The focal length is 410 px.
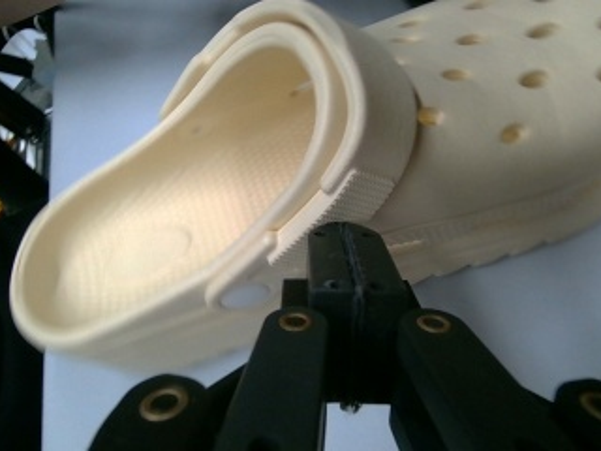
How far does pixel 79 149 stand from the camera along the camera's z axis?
262mm

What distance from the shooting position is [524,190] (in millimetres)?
140

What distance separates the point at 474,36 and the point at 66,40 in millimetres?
301

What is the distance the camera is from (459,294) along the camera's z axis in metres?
0.171

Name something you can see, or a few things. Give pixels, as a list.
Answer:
- clog (184, 233)

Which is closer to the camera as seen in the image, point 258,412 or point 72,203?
point 258,412

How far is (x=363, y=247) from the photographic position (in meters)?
0.092

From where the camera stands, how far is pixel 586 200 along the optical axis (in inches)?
6.13

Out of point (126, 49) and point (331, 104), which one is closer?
point (331, 104)

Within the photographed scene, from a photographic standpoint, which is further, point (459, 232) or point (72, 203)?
point (72, 203)

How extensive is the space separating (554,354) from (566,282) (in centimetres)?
2.9

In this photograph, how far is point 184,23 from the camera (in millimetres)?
280

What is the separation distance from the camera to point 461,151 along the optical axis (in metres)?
0.128

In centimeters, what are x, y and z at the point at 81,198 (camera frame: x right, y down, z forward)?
(-9.4, -1.2, 17.5)

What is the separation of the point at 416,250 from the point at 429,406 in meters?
0.099

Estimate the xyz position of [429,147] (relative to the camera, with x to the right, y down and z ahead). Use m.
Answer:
(0.040, -0.024, 0.127)

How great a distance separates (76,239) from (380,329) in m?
0.155

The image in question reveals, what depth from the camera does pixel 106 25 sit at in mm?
304
